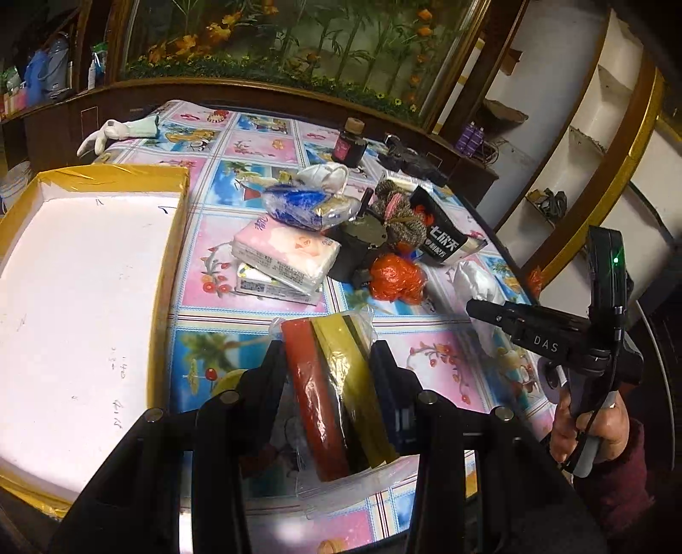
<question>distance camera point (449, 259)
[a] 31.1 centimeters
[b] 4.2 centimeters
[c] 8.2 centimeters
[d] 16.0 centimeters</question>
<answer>a</answer>
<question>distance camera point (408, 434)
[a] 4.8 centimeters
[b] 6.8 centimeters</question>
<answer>b</answer>
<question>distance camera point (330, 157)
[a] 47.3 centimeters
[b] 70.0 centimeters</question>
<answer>a</answer>
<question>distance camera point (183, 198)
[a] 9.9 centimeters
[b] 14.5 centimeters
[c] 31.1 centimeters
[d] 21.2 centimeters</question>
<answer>d</answer>
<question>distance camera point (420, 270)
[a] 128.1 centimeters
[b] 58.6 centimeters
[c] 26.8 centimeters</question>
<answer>c</answer>
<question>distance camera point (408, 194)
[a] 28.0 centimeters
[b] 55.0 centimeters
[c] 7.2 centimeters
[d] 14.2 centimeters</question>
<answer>a</answer>
